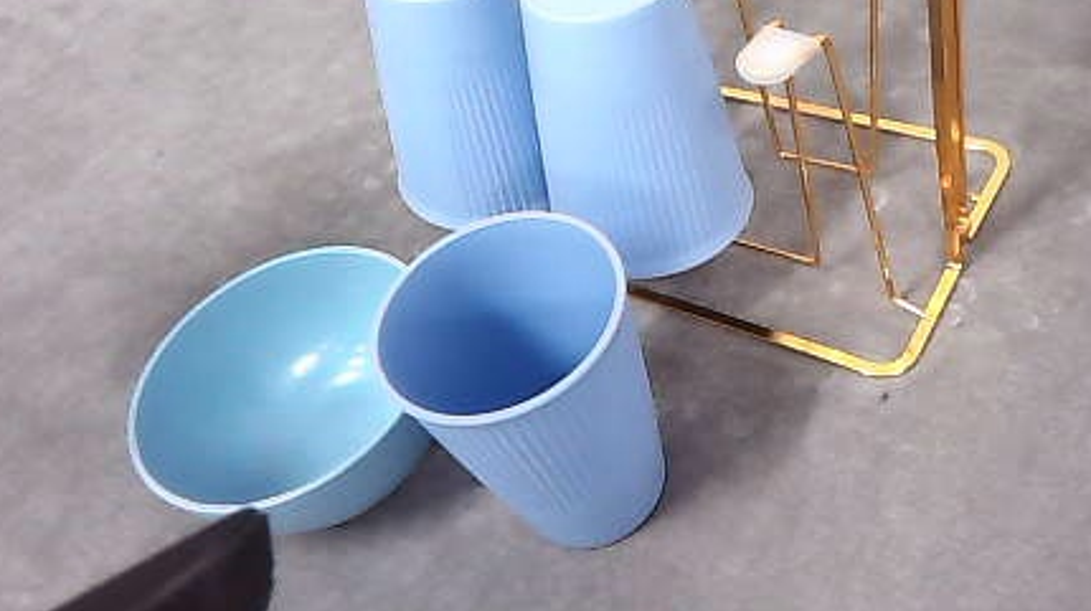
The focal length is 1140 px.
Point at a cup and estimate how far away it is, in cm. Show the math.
Pixel: (506, 346)
Opposite edges: (480, 223), (552, 542)
Apparent size = sqrt((552 - 480)^2 + (542 - 223)^2) = 327 px
Physical size ≈ 11.7 cm
Distance from the camera = focal length * physical size / apparent size = 1140 * 11.7 / 327 = 40.8 cm
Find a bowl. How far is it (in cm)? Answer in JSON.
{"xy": [262, 404], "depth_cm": 47.3}
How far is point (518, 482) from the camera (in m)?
0.362
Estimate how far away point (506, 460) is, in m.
0.348
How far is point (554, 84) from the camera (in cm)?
39.3
